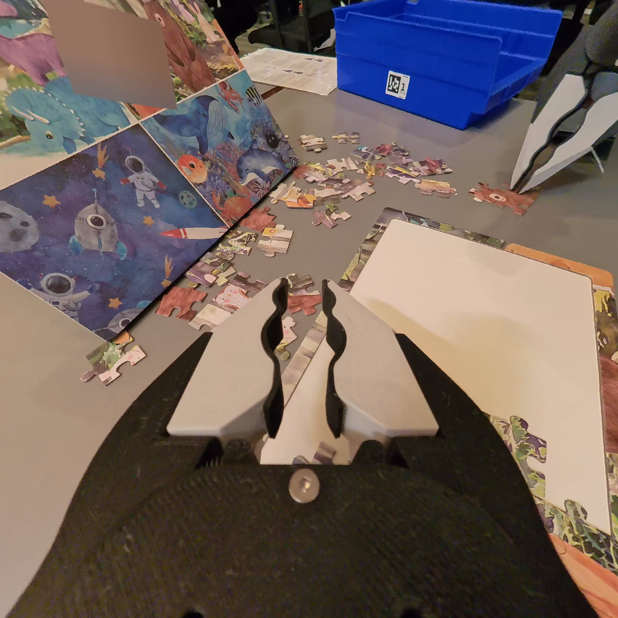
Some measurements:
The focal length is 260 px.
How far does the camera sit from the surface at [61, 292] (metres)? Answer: 0.183 metres
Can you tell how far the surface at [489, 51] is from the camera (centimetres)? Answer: 32.5 centimetres
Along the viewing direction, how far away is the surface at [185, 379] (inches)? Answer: 3.0 inches
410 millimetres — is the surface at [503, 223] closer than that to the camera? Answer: yep
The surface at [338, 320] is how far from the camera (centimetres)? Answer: 10.3 centimetres
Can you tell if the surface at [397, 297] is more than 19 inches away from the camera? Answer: nope
